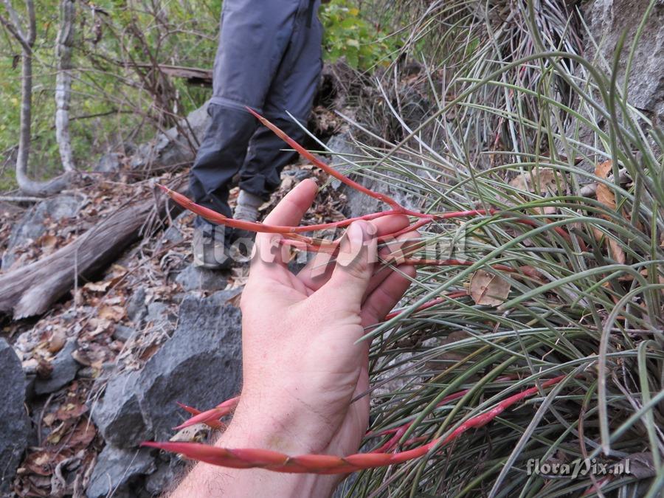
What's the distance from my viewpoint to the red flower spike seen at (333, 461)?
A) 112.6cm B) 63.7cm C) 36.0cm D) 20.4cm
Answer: C
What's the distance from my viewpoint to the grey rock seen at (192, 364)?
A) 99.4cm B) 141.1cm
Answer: A
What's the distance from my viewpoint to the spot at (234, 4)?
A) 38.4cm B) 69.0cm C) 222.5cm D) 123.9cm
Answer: D
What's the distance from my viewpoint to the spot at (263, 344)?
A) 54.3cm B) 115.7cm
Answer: A
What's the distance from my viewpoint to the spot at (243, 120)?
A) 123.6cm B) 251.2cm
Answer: A
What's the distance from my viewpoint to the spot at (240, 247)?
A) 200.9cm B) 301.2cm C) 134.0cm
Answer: C
